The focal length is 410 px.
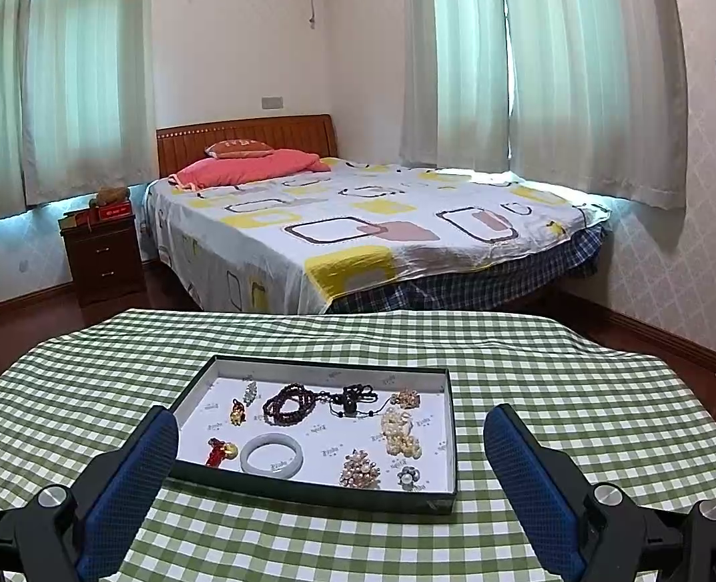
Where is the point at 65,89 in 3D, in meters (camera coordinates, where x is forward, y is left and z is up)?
(1.824, 1.766, 1.264)

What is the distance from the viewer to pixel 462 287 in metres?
1.092

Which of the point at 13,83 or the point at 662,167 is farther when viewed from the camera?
the point at 13,83

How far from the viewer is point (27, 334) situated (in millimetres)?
1716

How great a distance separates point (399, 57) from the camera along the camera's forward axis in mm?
2333

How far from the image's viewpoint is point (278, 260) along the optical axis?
0.901m

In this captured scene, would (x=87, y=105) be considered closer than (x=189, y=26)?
Yes

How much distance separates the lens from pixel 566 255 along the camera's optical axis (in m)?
1.418

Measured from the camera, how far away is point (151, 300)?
2.106 metres

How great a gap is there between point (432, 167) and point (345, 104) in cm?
104.5

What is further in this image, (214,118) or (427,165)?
(214,118)

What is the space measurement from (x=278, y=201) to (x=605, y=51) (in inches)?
60.19

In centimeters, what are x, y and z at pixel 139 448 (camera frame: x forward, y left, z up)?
(8.7, 5.4, -4.0)

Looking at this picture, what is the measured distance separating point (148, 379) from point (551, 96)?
185.5 centimetres

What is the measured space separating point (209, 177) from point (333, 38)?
158.2cm

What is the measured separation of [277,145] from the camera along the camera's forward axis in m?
2.844

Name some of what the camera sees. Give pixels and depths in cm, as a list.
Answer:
- jewelry tray (312, 494): 35.4 cm

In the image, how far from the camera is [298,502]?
1.195ft
